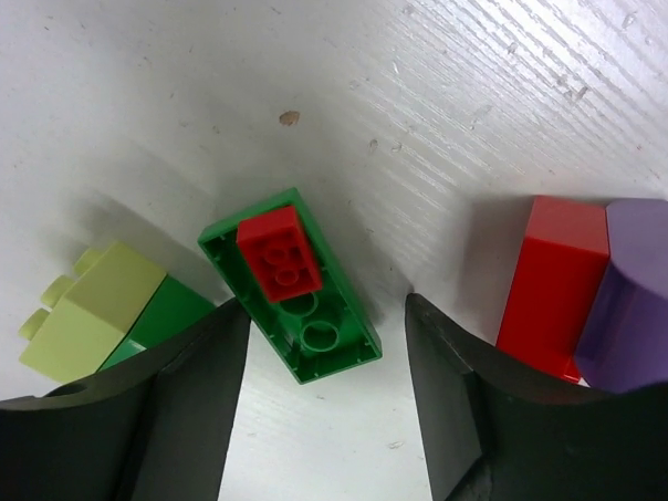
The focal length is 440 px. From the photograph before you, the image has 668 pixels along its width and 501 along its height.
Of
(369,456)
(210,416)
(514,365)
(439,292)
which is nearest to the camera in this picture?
(514,365)

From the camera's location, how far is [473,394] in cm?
7.2

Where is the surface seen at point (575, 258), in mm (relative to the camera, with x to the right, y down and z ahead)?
(58, 2, 103)

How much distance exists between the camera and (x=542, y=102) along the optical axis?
116mm

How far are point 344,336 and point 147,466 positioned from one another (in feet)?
0.286

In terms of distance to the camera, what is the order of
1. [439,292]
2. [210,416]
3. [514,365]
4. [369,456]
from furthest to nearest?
[369,456] > [439,292] > [210,416] > [514,365]

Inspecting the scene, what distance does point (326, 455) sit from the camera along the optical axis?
0.197m

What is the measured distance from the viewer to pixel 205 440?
101mm

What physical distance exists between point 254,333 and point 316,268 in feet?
0.169

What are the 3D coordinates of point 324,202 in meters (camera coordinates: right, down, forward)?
(-0.003, -0.015, 0.134)

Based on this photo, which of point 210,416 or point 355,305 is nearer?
point 210,416

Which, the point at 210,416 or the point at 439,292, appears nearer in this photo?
the point at 210,416

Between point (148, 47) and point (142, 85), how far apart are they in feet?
0.034

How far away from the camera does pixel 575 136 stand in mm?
121

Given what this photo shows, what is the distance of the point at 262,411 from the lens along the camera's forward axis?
7.22 inches

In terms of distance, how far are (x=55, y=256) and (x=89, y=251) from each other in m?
0.014

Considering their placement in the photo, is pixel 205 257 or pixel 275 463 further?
pixel 275 463

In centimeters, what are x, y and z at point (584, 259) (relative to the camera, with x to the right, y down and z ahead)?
(6.0, 0.2, 10.2)

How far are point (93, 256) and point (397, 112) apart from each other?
10.6 cm

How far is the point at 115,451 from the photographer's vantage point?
0.062m

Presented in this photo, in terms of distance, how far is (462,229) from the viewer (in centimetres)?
13.7

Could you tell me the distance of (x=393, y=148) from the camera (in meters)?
0.125

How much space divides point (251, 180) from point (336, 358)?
0.223ft
